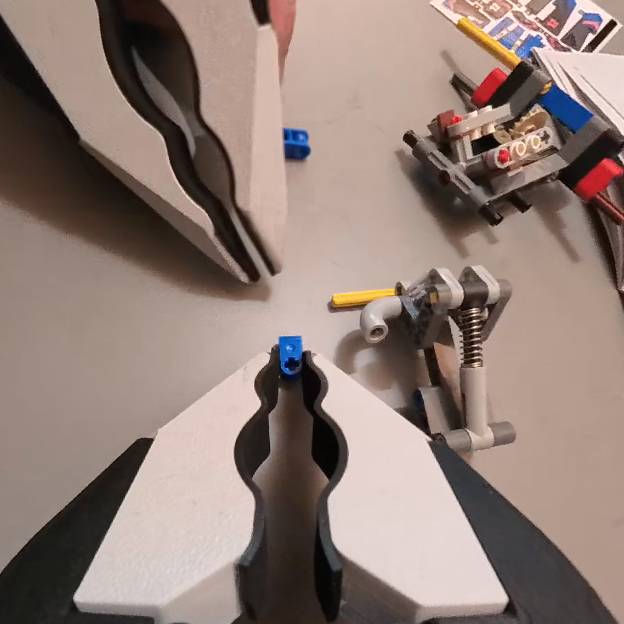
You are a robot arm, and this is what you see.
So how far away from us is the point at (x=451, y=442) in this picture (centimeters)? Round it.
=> approx. 13 cm
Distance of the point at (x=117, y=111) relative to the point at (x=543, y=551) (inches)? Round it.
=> approx. 6 in
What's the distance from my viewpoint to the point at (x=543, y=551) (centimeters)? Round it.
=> approx. 7 cm
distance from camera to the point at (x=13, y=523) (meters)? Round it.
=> approx. 0.11 m
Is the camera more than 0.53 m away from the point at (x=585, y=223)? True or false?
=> false
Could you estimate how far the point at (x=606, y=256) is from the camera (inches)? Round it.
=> approx. 8 in
